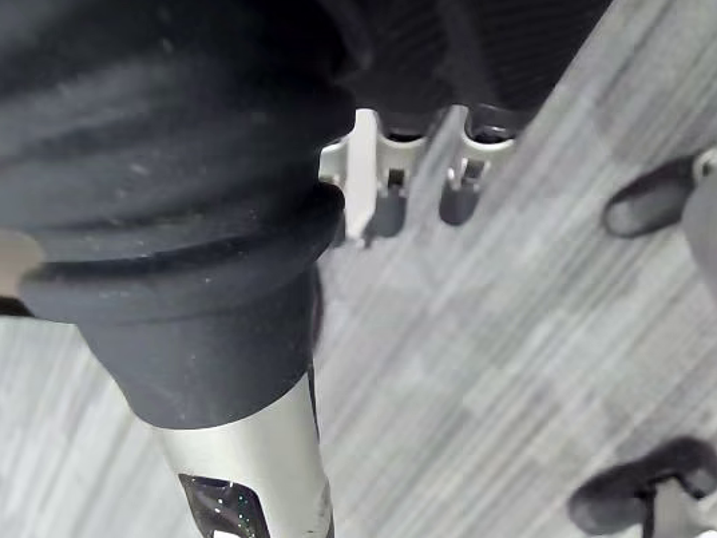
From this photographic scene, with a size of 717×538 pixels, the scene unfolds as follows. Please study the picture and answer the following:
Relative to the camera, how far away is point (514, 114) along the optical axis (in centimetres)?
8.3

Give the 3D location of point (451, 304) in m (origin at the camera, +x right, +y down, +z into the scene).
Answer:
(0.128, 0.049, 0.553)

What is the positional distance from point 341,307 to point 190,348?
0.54m

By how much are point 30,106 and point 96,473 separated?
98.2cm

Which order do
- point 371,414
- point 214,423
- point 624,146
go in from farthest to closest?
point 371,414 → point 624,146 → point 214,423

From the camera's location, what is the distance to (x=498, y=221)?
52.8 cm

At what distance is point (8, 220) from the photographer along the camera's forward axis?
0.06 metres

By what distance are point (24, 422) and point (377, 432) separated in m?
0.82

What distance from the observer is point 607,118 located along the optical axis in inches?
18.67

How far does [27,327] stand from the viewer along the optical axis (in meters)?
0.89

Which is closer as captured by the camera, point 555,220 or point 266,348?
point 266,348

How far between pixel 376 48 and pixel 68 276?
0.194ft

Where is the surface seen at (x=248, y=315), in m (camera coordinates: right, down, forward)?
(-0.019, 0.008, 0.071)

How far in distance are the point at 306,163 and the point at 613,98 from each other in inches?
21.14

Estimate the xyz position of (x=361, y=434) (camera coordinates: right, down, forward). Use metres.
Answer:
(0.006, 0.250, 0.607)

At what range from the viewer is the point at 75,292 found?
0.06 m

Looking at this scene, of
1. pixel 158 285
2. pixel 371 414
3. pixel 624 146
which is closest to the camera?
pixel 158 285

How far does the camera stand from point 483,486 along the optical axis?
54.7cm

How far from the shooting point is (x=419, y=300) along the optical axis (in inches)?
22.37

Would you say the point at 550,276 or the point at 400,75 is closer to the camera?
the point at 400,75

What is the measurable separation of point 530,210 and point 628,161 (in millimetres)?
117

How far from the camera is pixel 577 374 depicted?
1.651 ft
